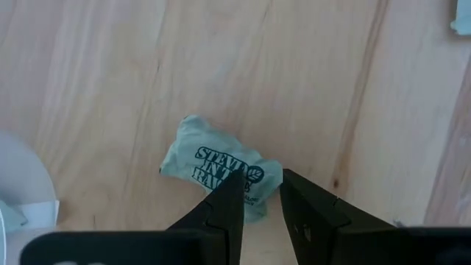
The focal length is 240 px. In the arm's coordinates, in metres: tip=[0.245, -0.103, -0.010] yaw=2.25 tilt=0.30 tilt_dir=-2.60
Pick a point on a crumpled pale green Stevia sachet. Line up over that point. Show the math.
Crumpled pale green Stevia sachet: pixel (213, 168)
Where the gripper would land: (259, 176)
Error right in the image ≈ -0.020 m
Error up in the image ≈ 0.005 m
Image right, in the arm's axes = (cos(yaw), sin(yaw)) = (cos(2.25), sin(2.25)) = (-0.628, 0.778)
Image up, in the arm's axes = (-sin(yaw), cos(yaw)) = (-0.778, -0.628)
Move = error right · image right + error up · image up = -0.020 · (-0.628, 0.778) + 0.005 · (-0.778, -0.628) = (0.009, -0.019) m
New position = tip + move = (0.245, -0.103) + (0.009, -0.019) = (0.254, -0.122) m
Distance to move = √(0.009² + (-0.019)²) = 0.021 m
Lined up to begin with (within 0.02 m)? 0.021 ≥ 0.02, so no
